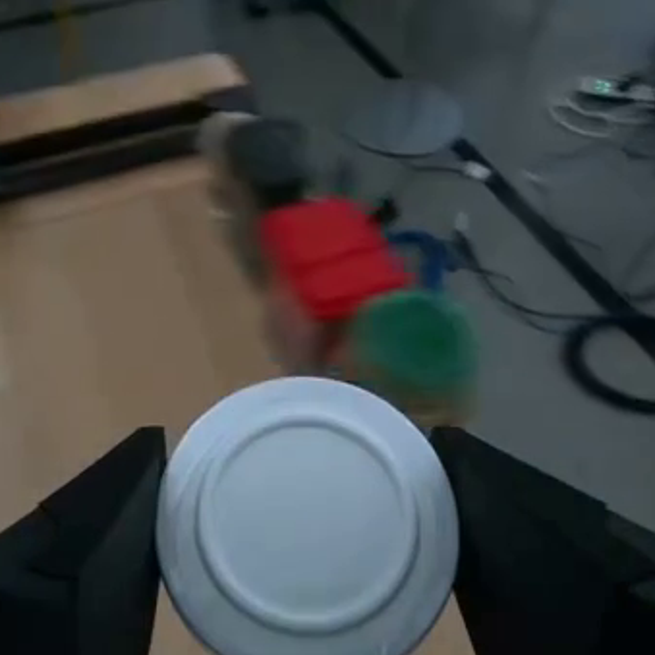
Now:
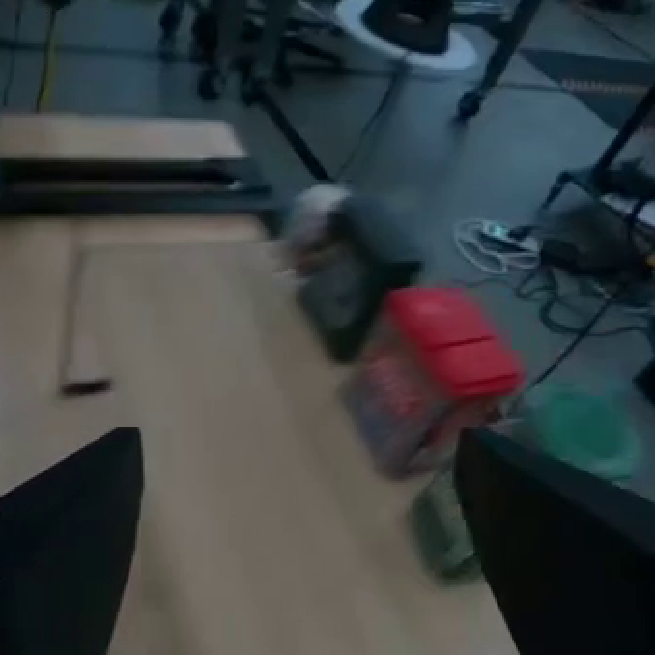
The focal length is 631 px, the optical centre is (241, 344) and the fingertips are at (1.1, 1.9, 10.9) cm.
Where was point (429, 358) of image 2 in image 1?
[298, 281]
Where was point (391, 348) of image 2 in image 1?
[286, 273]
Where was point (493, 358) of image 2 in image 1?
[360, 272]
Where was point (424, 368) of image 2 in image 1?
[295, 292]
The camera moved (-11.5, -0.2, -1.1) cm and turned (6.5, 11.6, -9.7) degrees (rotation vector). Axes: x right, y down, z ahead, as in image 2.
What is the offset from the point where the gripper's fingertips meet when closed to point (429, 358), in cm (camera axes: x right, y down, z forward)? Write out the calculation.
In image 1: (298, 281)
Lens distortion: small
With the camera's turn undone = (298, 281) rotated by (-6.5, -11.6, 9.7) degrees = (174, 352)
Disparity in x = 174 - 429 = -255 px
Pixels from centre = 174 - 241 = -67 px
Depth = (focal length × move right - pixels from centre × move ahead) / disparity = (631 × (-11.5) - (-67) × (-1.1)) / (-255) = (-7256.5 - 73.7) / (-255) = -7330.2 / (-255) = 28.7 cm
Right of the camera = (x - centre x) × depth / focal length = (429 - 241) × 28.7 / 631 = 8.6 cm
Down from the camera = (y - centre y) × depth / focal length = (358 - 344) × 28.7 / 631 = 0.6 cm
From the fingertips = (right, down, depth) - fingertips = (8.6, 0.6, 28.7) - (1.1, 1.9, 10.9) = (7.5, -1.3, 17.8) cm
Would closing now pinch that exact spot? no
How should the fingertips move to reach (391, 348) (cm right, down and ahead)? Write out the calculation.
In image 1: (286, 273)
Lens distortion: small
With the camera's turn undone = (286, 273) rotated by (-6.5, -11.6, 9.7) degrees = (164, 342)
Disparity in x = 164 - 391 = -227 px
Pixels from centre = 164 - 241 = -77 px
Depth = (focal length × move right - pixels from centre × move ahead) / disparity = (631 × (-11.5) - (-77) × (-1.1)) / (-227) = (-7256.5 - 84.7) / (-227) = -7341.2 / (-227) = 32.3 cm
Right of the camera = (x - centre x) × depth / focal length = (391 - 241) × 32.3 / 631 = 7.7 cm
Down from the camera = (y - centre y) × depth / focal length = (348 - 344) × 32.3 / 631 = 0.2 cm
From the fingertips = (right, down, depth) - fingertips = (7.7, 0.2, 32.3) - (1.1, 1.9, 10.9) = (6.6, -1.7, 21.4) cm
Would closing now pinch that exact spot? no
